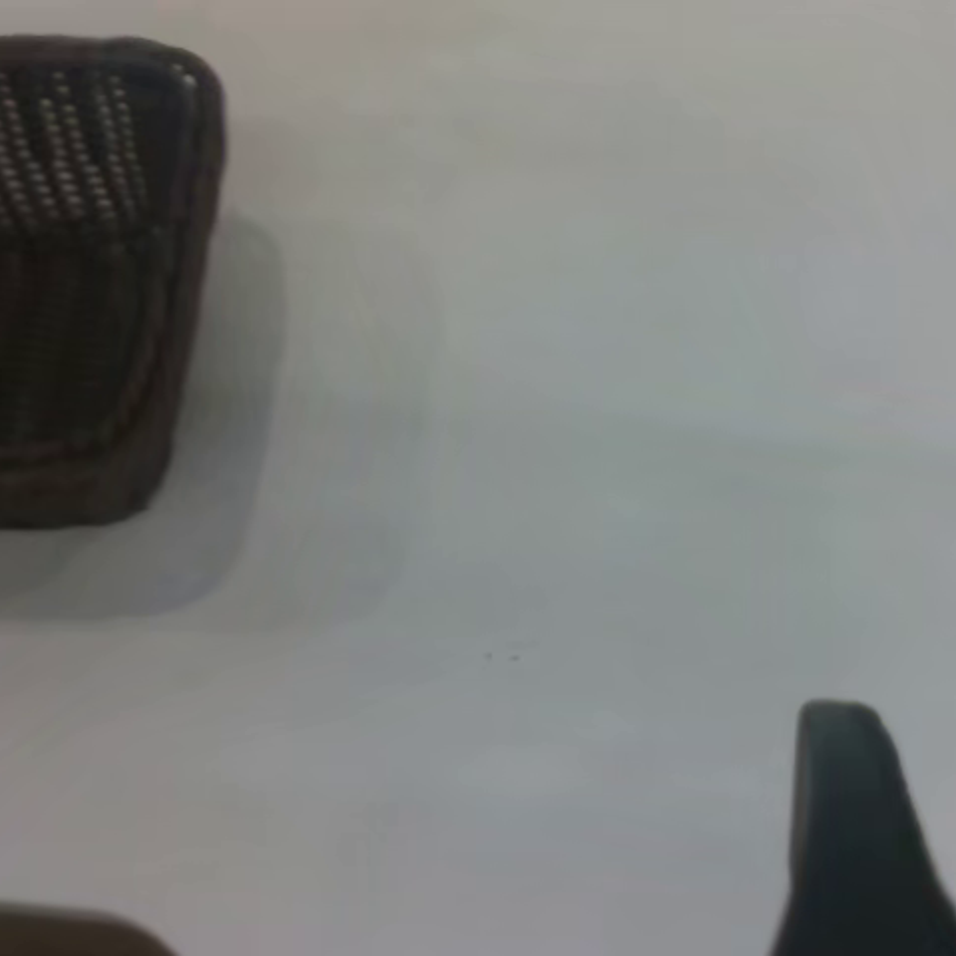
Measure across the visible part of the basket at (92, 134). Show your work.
Real size ≈ 18.1 cm
Edges: (95, 42), (95, 522)
Size in pixels = 522 − 42 = 480 px
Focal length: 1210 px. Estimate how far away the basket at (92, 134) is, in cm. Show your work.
Depth = focal length × real size ÷ size in pixels = 1210 × 18.1 ÷ 480 = 45.6 cm
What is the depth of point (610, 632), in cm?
46.0
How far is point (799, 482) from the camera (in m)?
0.497
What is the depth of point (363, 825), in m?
0.421
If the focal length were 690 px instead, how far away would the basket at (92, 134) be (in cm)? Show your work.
Depth = focal length × real size ÷ size in pixels = 690 × 18.1 ÷ 480 = 26.0 cm
